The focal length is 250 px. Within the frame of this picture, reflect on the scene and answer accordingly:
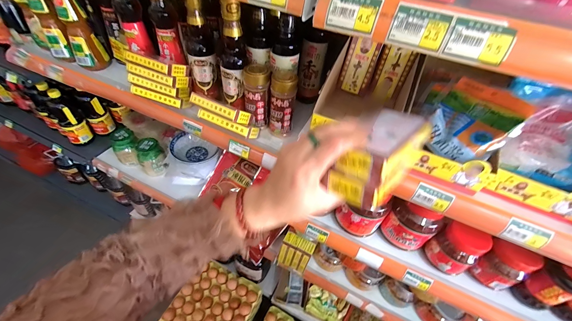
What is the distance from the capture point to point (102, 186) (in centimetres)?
142.8

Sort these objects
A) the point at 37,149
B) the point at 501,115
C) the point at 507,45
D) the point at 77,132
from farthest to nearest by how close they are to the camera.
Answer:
the point at 37,149, the point at 77,132, the point at 501,115, the point at 507,45

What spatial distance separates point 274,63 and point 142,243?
15.02 inches

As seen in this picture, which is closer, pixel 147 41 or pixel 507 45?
pixel 507 45

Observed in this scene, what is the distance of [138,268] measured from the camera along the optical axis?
0.889 feet

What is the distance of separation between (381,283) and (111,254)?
0.76 m

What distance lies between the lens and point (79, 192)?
1647 mm

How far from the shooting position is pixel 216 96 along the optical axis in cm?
57.8

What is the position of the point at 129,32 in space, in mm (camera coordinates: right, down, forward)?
(-349, -287, 555)

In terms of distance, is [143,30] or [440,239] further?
[143,30]

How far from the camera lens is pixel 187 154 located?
3.195ft

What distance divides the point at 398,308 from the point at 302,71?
74.9cm

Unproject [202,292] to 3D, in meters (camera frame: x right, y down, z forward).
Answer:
(-0.344, 0.548, 1.027)

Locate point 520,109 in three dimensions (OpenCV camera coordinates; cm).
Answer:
(33.0, -7.1, 34.9)

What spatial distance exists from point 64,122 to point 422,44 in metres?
1.31

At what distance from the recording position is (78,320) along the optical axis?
7.56 inches

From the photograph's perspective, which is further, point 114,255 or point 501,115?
point 501,115

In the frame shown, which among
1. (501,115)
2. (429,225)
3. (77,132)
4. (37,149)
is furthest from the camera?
(37,149)

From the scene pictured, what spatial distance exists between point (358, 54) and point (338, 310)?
106.1 centimetres

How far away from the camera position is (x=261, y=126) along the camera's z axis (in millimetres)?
540

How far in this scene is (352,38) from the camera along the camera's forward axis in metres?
0.49

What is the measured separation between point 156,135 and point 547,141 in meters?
1.22

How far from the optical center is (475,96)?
389mm
